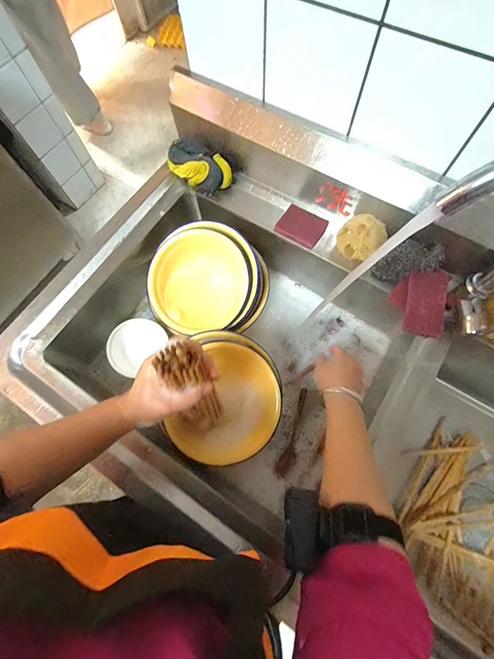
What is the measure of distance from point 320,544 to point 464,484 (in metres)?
0.46

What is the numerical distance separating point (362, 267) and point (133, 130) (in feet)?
6.07

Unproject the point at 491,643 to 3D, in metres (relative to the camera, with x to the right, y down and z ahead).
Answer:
(0.402, 0.515, 0.500)

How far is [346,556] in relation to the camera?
0.27 metres

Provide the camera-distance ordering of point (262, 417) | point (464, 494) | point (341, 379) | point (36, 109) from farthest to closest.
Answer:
point (36, 109)
point (464, 494)
point (262, 417)
point (341, 379)

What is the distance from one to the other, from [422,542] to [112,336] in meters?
0.68

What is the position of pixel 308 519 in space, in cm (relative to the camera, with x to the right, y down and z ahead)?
(6.2, 19.3, 31.1)

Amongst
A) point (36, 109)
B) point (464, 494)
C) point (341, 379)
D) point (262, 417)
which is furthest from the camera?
point (36, 109)

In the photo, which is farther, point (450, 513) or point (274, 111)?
point (450, 513)

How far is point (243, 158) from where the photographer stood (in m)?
0.58

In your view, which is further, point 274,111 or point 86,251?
point 86,251

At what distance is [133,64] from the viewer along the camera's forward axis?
1.94 m

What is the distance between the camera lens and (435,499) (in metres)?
0.57

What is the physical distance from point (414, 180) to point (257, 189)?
0.905 feet

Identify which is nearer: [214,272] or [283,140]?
[283,140]

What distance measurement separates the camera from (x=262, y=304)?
1.979ft

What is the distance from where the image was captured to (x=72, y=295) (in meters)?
0.53

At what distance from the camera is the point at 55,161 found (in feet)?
4.47

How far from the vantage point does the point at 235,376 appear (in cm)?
56.3

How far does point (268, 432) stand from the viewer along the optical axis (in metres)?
0.51

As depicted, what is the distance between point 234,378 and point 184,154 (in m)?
0.43

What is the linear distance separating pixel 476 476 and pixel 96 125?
2212 mm

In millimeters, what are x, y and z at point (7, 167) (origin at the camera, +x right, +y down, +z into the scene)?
(-1051, -712, 1339)
